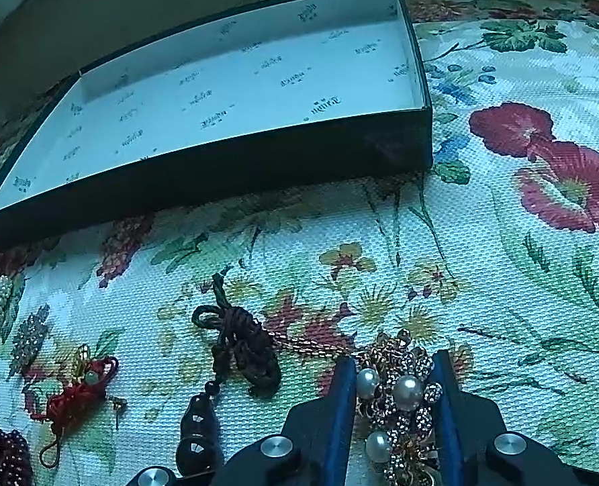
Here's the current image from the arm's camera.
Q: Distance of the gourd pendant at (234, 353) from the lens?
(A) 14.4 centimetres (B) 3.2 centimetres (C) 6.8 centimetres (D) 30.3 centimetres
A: A
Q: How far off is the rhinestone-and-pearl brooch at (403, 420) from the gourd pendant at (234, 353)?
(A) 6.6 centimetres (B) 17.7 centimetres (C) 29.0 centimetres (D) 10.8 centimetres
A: A
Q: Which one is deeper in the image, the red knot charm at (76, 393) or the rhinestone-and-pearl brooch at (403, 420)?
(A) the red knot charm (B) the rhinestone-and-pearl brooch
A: A
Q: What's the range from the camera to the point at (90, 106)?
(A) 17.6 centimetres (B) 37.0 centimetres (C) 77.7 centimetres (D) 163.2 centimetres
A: B
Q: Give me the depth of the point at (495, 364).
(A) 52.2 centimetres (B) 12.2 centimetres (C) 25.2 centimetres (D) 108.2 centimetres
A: B
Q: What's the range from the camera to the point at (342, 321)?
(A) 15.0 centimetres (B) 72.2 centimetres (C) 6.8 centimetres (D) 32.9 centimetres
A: A
